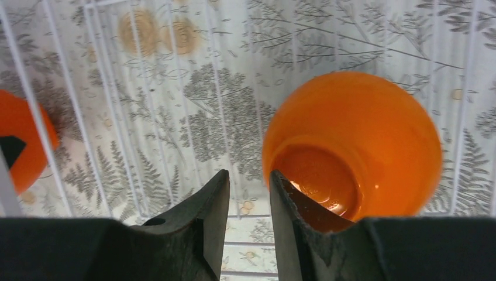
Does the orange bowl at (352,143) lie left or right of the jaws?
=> Hmm, right.
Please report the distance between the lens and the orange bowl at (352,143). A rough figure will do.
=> It's about 13 cm away.
